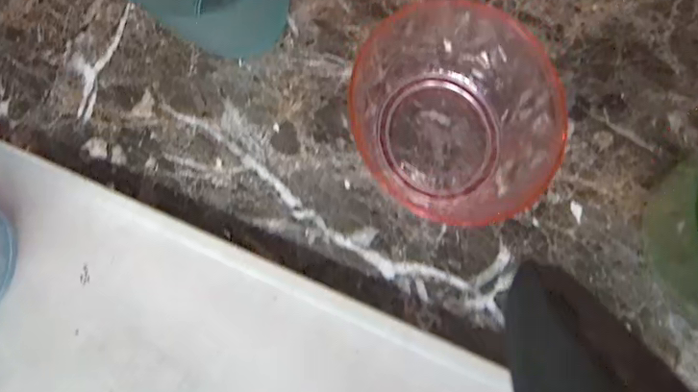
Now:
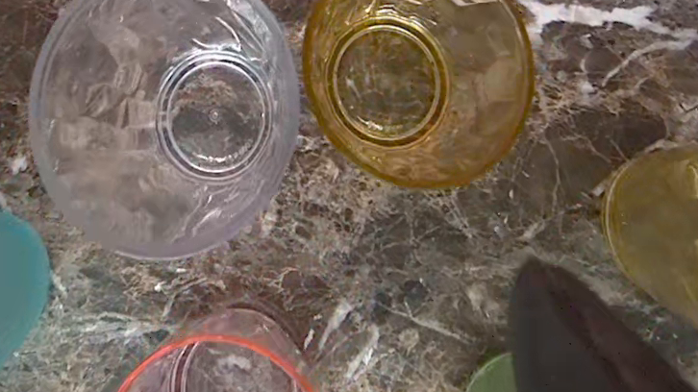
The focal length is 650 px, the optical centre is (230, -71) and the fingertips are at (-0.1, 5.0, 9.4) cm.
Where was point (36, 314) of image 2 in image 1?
[270, 43]
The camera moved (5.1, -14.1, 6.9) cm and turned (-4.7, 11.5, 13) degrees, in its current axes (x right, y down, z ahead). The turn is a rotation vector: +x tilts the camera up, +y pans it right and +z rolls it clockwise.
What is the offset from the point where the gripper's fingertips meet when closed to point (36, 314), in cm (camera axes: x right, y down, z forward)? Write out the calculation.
In image 1: (270, 43)
Lens distortion: small
Corrected for the turn = (270, 43) rotated by (4.7, -11.5, -13) degrees = (159, -8)
Parallax in y = -8 − 314 = -322 px
Pixels from centre = -8 − (-71) = 63 px
Depth = (focal length × move down − pixels from centre × move ahead) ÷ parallax = (650 × (-14.1) − 63 × 6.9) ÷ (-322) = (-9165 − 434.7) ÷ (-322) = -9599.7 ÷ (-322) = 29.8 cm
Right of the camera ≈ -8.9 cm
Down from the camera ≈ 16.5 cm
From the fingertips = (right, down, depth) − fingertips = (-8.9, 16.5, 29.8) − (-0.1, 5.0, 9.4) = (-8.8, 11.5, 20.4) cm
Is that point where the fingertips would close? no
